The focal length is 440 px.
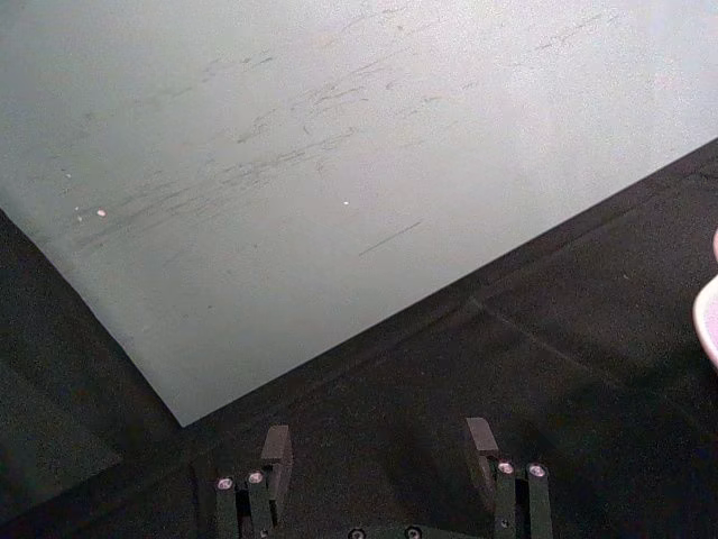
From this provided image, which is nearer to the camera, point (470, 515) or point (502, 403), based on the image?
point (470, 515)

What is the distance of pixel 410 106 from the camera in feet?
2.33

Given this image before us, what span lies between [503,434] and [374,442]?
9.1 cm

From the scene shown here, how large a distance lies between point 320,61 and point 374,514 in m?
0.59

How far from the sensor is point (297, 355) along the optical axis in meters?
0.78

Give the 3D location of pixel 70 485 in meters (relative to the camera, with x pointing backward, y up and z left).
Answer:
(-0.564, -0.287, 0.374)

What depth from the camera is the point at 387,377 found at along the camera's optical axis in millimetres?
373

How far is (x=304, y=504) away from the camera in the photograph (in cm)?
29.6

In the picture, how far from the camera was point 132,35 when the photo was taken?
0.56 m

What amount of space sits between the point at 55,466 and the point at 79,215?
12.88 inches

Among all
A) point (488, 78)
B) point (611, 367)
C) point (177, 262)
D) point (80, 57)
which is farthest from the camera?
point (488, 78)

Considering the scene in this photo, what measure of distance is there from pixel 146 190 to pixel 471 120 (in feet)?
1.74

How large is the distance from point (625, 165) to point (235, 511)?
1009mm

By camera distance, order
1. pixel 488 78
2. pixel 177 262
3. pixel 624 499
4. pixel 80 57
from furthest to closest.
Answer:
pixel 488 78
pixel 177 262
pixel 80 57
pixel 624 499

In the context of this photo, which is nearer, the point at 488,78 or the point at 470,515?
the point at 470,515

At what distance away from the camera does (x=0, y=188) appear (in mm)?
565

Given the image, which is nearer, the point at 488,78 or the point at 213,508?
the point at 213,508

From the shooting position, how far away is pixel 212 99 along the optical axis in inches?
24.14

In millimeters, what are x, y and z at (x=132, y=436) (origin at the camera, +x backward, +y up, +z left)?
(-638, -252, 331)

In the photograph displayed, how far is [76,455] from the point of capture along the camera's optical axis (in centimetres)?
58.0

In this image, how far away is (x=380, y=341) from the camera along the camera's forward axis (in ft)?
1.37

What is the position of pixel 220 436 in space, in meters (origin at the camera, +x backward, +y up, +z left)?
(-0.388, -0.153, 0.124)

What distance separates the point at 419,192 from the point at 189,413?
542 millimetres
